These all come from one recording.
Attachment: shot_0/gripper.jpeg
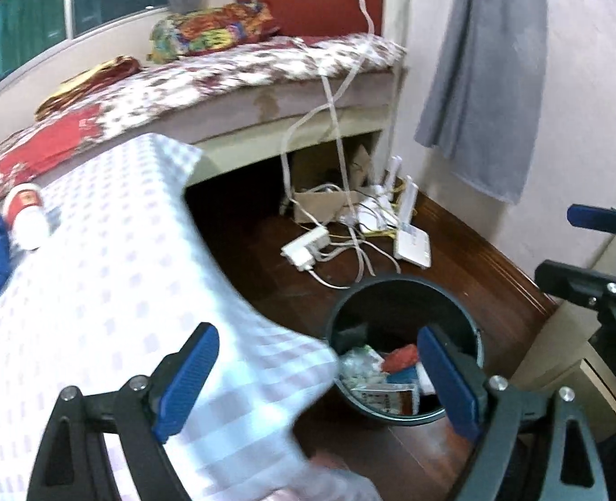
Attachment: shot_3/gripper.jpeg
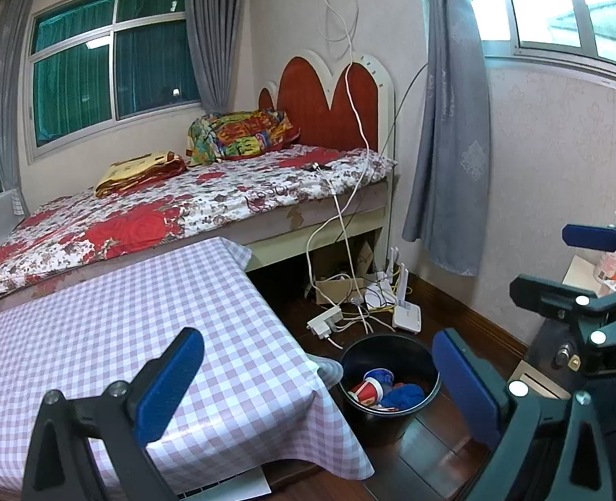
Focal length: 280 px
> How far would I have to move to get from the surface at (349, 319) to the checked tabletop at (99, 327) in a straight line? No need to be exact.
approx. 84 centimeters
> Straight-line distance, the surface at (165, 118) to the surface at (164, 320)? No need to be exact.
approx. 206 centimeters
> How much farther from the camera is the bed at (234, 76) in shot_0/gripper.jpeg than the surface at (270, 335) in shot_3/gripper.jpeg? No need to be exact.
7 centimeters
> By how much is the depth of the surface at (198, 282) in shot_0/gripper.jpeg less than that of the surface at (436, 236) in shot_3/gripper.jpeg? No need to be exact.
58 centimeters
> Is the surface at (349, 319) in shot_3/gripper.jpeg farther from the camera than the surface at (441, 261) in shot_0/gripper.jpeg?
yes
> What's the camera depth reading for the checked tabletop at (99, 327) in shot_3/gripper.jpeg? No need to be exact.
approx. 42 centimeters
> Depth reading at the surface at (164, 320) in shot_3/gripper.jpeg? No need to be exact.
approx. 44 centimeters
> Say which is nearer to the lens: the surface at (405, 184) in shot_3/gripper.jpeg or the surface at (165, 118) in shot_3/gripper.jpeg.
the surface at (405, 184) in shot_3/gripper.jpeg
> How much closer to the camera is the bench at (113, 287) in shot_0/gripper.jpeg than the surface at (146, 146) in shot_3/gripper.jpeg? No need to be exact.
166 centimeters
